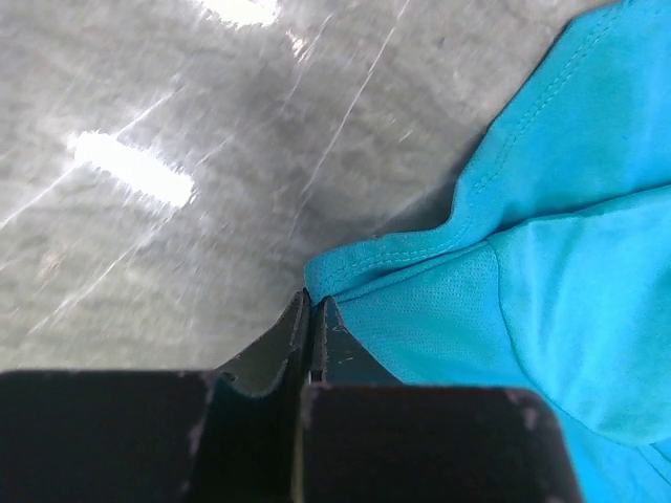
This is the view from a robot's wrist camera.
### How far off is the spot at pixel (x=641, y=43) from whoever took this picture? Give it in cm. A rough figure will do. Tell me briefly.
The spot at pixel (x=641, y=43) has a depth from the camera of 16 cm.

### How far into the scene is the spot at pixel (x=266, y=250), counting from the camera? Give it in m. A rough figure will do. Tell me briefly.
In camera coordinates, the spot at pixel (x=266, y=250) has a depth of 0.18 m.

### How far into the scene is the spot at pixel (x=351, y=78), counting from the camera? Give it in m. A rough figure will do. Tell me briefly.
From where the picture was taken, the spot at pixel (x=351, y=78) is about 0.15 m away.

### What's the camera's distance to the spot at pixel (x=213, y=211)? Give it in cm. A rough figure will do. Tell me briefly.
The spot at pixel (x=213, y=211) is at a depth of 16 cm.

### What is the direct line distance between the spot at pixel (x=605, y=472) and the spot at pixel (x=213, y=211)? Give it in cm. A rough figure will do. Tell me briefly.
From the spot at pixel (x=605, y=472) to the spot at pixel (x=213, y=211) it is 26 cm.

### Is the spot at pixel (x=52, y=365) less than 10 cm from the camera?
No

